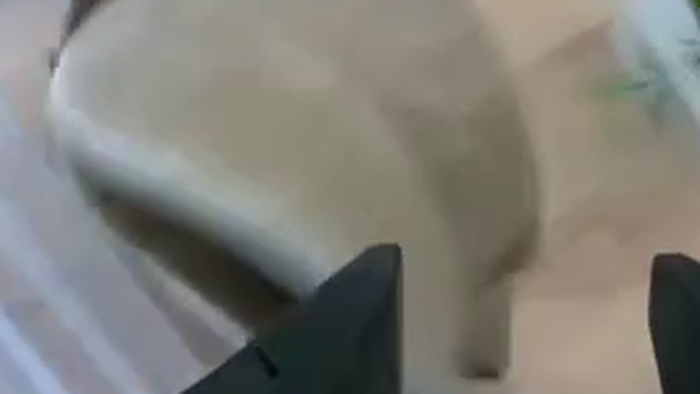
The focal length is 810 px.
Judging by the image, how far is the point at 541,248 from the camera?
16.76 inches

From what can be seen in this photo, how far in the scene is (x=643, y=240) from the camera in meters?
0.455

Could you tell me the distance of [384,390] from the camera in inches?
3.52

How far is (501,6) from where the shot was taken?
1.527 ft

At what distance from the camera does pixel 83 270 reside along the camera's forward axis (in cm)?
33.9

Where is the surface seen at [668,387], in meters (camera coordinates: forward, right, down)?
(0.096, 0.039, 0.024)

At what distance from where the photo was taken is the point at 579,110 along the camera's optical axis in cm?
46.6

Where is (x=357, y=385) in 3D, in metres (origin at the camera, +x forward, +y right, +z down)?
(0.075, 0.001, 0.017)

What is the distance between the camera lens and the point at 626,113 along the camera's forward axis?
47.9 centimetres

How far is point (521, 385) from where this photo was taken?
400 mm

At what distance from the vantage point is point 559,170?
447 mm

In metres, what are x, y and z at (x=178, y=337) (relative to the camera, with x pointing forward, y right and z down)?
(0.346, -0.068, 0.057)

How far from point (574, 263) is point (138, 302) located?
0.740ft
